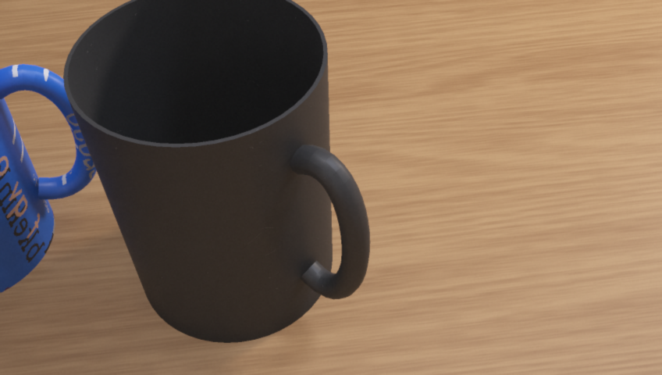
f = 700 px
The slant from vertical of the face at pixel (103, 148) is 0 degrees.
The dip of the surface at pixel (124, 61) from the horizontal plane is 90 degrees.
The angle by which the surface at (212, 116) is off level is 90 degrees.
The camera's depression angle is 48 degrees.
